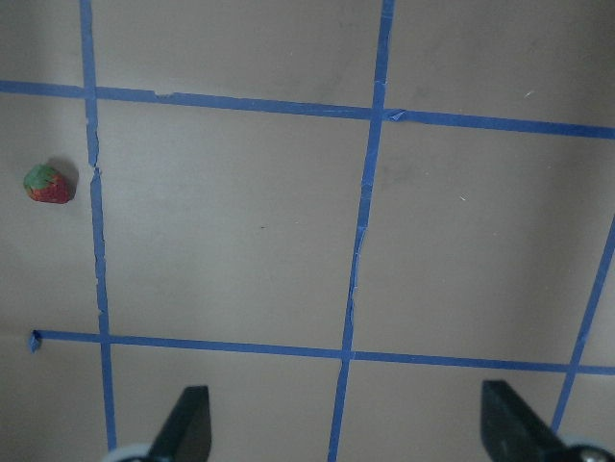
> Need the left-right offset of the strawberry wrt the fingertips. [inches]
left 9.2 inches
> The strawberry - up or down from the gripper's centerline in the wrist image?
up
